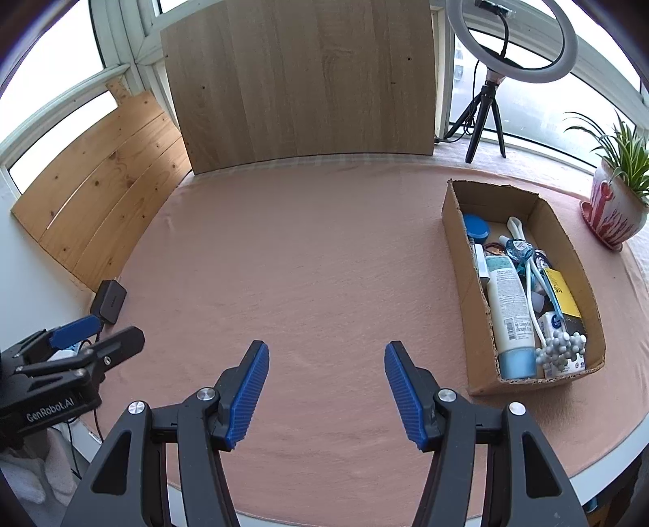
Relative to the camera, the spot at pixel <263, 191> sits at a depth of 41.7 centimeters.
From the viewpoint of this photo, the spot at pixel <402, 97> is 37.7 centimeters away.
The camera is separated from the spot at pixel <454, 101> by 46.2 centimeters.
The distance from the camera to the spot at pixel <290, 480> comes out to 17.1 centimeters.
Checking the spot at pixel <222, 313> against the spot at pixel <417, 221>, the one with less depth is the spot at pixel <222, 313>.
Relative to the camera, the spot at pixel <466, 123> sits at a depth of 41.1 centimeters.
